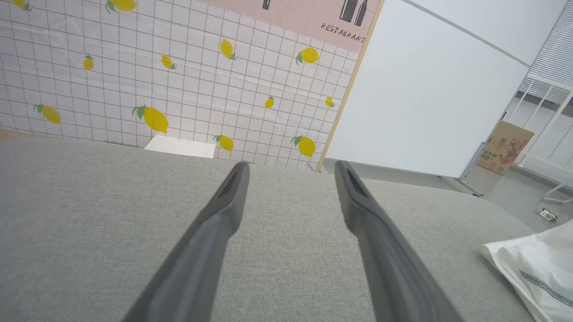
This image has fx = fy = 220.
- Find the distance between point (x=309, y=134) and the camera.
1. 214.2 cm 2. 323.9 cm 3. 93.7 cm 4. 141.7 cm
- 3
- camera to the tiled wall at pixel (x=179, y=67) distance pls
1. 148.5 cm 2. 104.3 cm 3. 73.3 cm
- 3
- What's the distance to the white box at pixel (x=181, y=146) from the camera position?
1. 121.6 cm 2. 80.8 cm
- 2
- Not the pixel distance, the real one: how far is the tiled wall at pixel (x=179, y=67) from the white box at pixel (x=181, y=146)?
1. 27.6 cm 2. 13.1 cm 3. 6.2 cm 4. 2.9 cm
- 1
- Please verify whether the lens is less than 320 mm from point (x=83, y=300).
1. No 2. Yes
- 2
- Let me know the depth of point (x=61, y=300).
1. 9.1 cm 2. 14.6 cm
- 2
